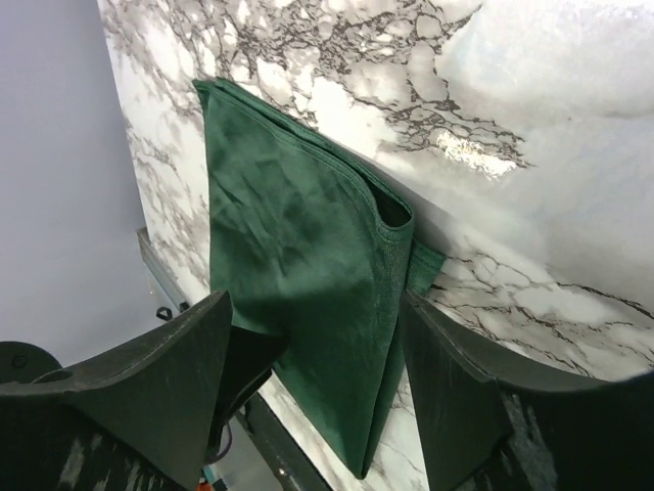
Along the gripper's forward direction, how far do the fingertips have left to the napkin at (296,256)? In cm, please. 10.0 cm.
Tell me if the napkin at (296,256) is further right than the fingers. No.
